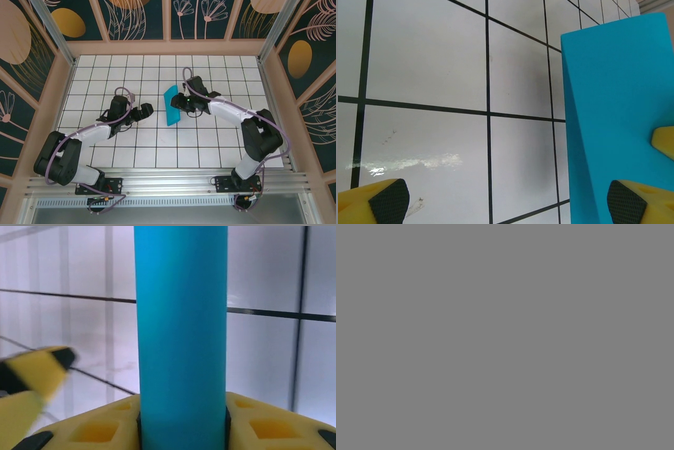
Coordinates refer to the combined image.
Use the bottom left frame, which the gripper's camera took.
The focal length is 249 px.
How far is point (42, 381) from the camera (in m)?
0.234
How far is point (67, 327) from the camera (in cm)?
34.7
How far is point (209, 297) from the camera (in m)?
0.066
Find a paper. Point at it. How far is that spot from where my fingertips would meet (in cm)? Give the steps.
Where the fingertips would meet: at (183, 405), depth ≈ 9.3 cm
Paper: at (181, 285), depth ≈ 6.4 cm
Ahead = object depth − fingertip depth = 6.4 − 9.3 = -2.9 cm
Right of the fingertips ≈ -0.1 cm
Down from the fingertips ≈ -4.2 cm
Straight-line distance = √(ahead² + right² + down²) = √((-2.9)² + (-0.1)² + (-4.2)²) = 5.1 cm
